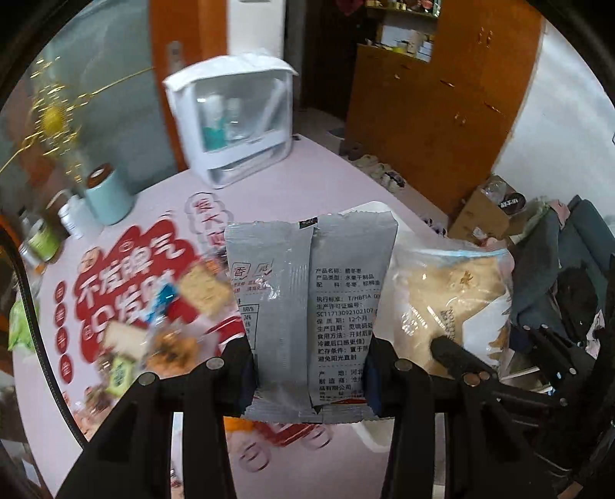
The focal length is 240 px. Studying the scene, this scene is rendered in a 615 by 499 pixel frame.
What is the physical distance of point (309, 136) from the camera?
219.6cm

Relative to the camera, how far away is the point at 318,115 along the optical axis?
2594 millimetres

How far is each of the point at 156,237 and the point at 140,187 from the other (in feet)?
0.90

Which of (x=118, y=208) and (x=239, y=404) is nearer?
(x=239, y=404)

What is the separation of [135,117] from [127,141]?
0.07m

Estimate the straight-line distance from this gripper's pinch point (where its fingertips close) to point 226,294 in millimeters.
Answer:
251

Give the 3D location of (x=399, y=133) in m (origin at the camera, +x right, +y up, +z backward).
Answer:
(0.757, 1.027, -1.602)

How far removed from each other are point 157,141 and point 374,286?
0.69 metres

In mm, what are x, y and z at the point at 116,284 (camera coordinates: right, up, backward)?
(-380, -48, -363)

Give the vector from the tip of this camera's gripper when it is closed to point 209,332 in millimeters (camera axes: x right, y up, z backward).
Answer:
(-149, -77, -205)

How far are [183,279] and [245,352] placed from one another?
1.042ft

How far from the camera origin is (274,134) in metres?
0.51

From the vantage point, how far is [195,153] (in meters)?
0.43

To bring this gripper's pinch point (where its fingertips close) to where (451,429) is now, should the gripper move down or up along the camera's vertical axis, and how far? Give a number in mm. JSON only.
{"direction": "down", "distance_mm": 20}

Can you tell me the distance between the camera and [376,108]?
5.349 feet

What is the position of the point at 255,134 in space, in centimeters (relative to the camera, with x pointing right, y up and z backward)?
(-11.5, 28.9, -47.9)

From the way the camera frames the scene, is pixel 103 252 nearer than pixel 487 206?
Yes

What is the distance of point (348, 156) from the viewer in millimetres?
1958

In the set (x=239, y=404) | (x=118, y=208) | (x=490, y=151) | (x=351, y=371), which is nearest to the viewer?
(x=239, y=404)

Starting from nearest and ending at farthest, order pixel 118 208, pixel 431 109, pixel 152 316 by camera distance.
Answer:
pixel 152 316 → pixel 118 208 → pixel 431 109

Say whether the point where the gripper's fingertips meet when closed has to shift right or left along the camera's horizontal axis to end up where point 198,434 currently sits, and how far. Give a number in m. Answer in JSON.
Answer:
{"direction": "left", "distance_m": 0.028}

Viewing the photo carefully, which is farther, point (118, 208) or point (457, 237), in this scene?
point (457, 237)

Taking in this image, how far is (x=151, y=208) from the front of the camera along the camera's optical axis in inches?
19.15

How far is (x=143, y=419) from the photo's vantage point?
46 mm

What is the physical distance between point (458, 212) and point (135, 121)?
1.97 metres

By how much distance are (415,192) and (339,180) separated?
4.860 ft

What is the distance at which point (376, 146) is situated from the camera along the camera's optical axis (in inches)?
73.48
